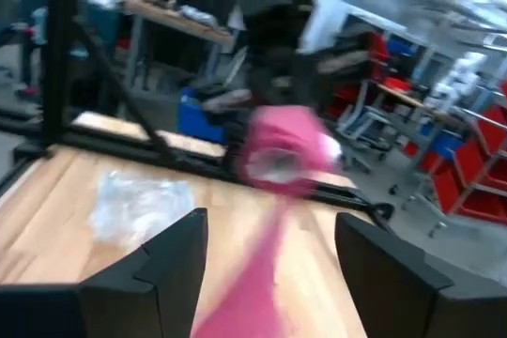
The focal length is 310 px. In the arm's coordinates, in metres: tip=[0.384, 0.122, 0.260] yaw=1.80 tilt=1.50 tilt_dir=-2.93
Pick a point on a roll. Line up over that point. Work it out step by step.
Roll: at (285, 150)
Going straight down, the gripper lands: below the image
Offset right in the image ~ 0.012 m
Offset up in the image ~ 0.070 m
Image right, in the arm's axes = (cos(yaw), sin(yaw)) = (cos(1.80), sin(1.80)) = (-0.227, 0.974)
Image up, in the arm's axes = (-sin(yaw), cos(yaw)) = (-0.974, -0.227)
Move = offset right * image right + offset up * image up = 0.012 * (-0.227, 0.974) + 0.070 * (-0.974, -0.227) = (-0.071, -0.004) m
New position = tip + move = (0.384, 0.122) + (-0.071, -0.004) = (0.313, 0.118) m
Distance to move = sqrt((-0.071)**2 + (-0.004)**2) = 0.071 m
Lined up already (within 0.02 m)? 0.071 >= 0.02, so no
